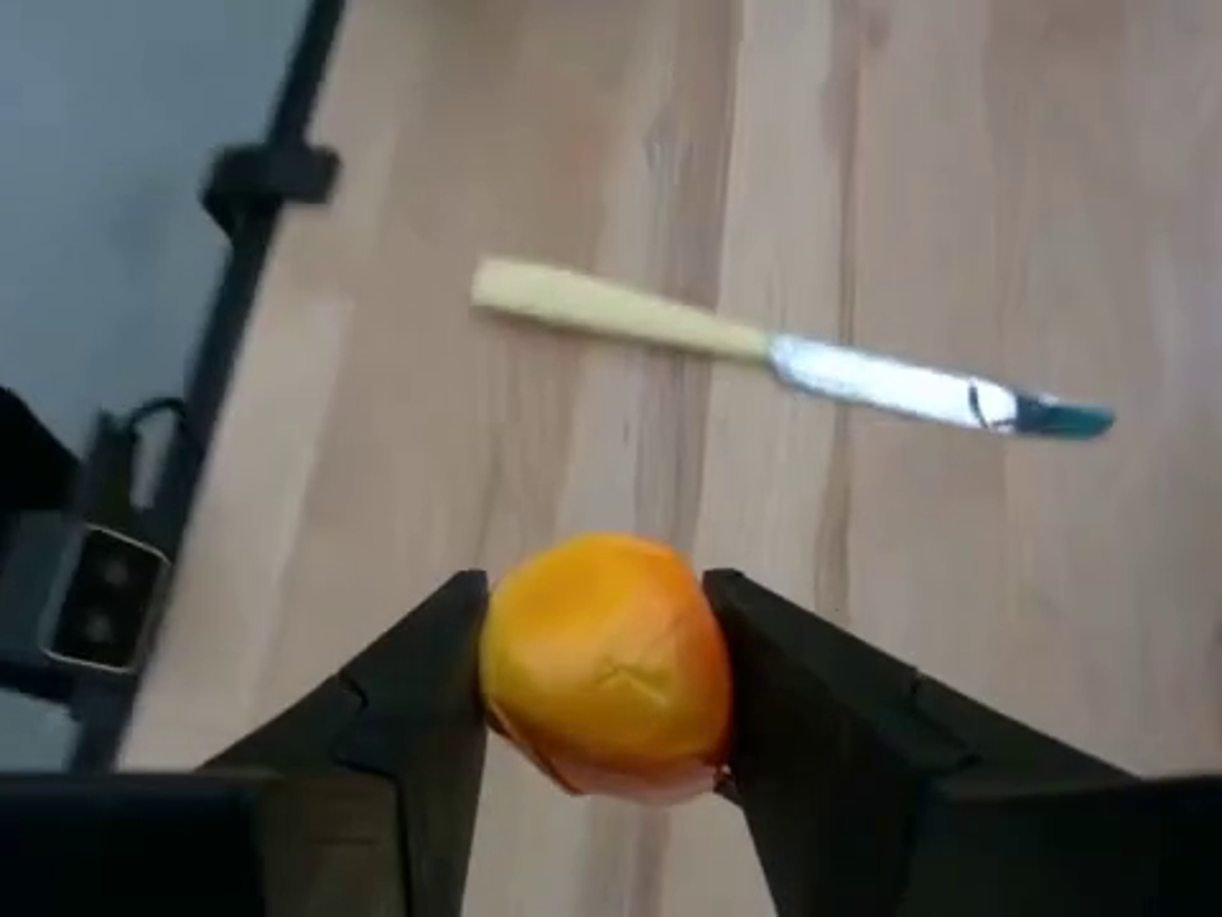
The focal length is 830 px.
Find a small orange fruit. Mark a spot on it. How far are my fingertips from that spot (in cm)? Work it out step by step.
Where the fingertips would meet: pixel (592, 603), depth ≈ 10.9 cm
Small orange fruit: pixel (604, 666), depth ≈ 8.6 cm
Forward = object depth − fingertip depth = 8.6 − 10.9 = -2.3 cm
Right of the fingertips ≈ -0.1 cm
Down from the fingertips ≈ 0.3 cm
Distance = √(forward² + right² + down²) = √((-2.3)² + (-0.1)² + 0.3²) = 2.3 cm
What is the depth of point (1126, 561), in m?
0.246
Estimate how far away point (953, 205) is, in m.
0.296
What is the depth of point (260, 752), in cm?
6.1
